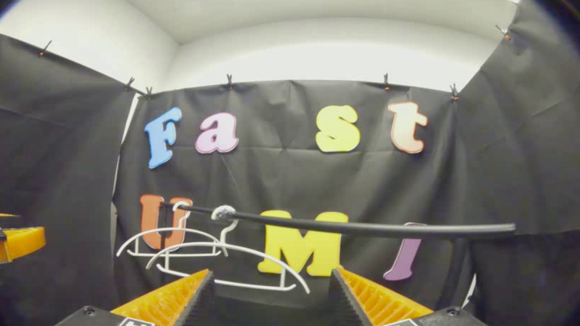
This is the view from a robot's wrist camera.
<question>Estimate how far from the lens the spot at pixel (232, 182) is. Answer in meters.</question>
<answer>Approximately 0.946 m.</answer>
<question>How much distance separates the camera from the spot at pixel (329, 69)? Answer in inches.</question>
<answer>Approximately 68.2 in.</answer>
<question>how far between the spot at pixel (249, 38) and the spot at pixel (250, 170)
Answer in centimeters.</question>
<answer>Approximately 194.6 cm.</answer>
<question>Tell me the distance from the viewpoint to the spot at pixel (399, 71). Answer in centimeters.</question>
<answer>Approximately 160.2 cm.</answer>
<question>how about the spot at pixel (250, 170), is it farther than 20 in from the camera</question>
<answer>Yes.</answer>
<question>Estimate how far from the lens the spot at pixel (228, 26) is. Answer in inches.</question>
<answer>Approximately 87.7 in.</answer>
